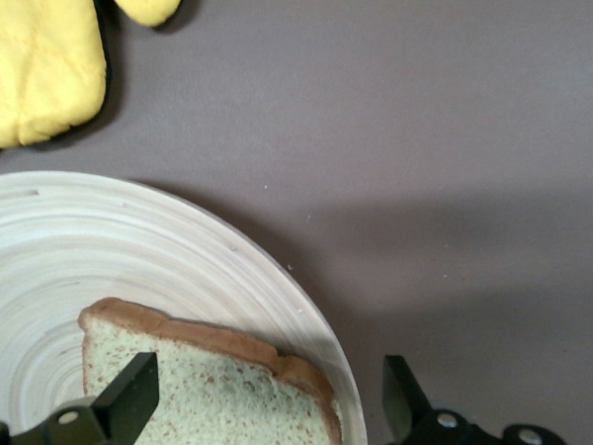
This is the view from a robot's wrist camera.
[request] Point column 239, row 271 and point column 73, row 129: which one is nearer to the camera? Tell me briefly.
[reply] Point column 239, row 271, it seems.
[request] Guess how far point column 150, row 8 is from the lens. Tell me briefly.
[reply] Close to 7.6 inches.
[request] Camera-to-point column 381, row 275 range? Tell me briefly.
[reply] Depth: 8.5 inches.
